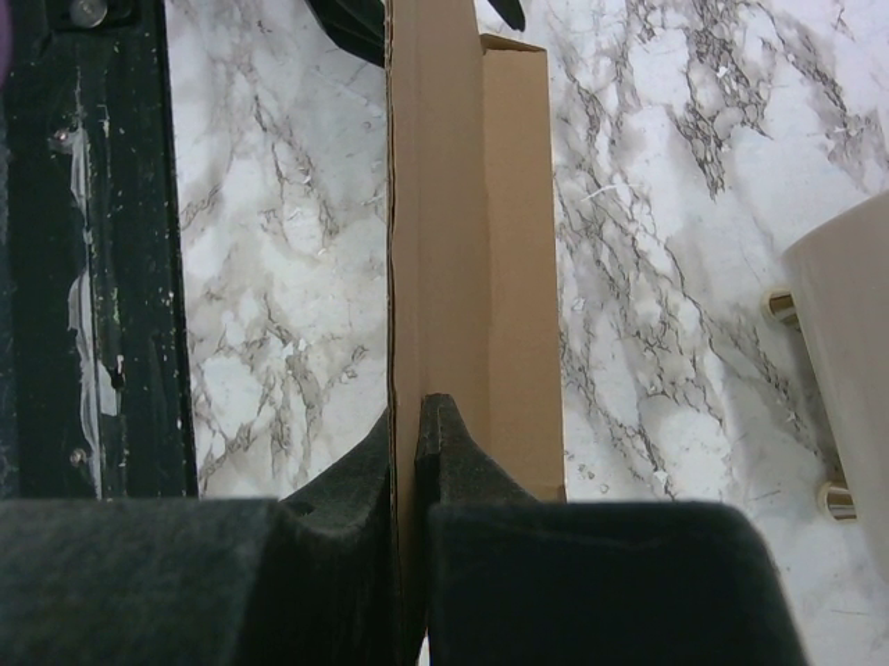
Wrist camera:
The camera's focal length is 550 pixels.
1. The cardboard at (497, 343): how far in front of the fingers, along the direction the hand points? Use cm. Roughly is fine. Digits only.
5
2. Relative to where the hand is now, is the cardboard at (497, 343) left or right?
right
